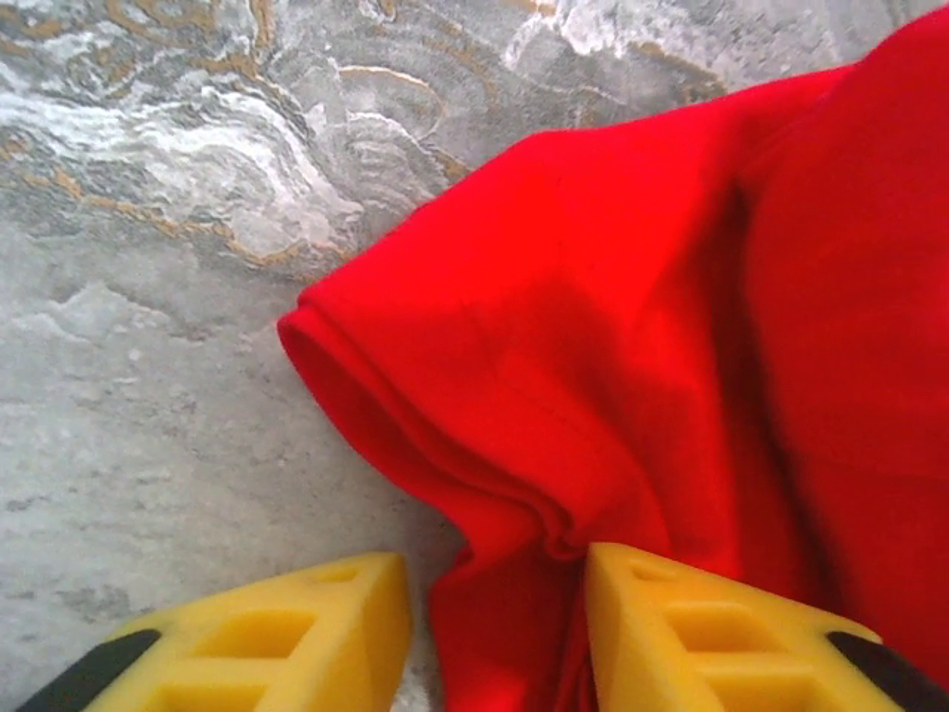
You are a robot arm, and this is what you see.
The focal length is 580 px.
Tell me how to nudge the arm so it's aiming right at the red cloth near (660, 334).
Relative to where the gripper currently aims, the red cloth lies 2.7 centimeters to the right and 3.5 centimeters up.
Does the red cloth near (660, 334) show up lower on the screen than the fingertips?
No.
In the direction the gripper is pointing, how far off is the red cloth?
Counting only the direction the gripper points, the red cloth is ahead of the jaw tips by 1.8 centimeters.
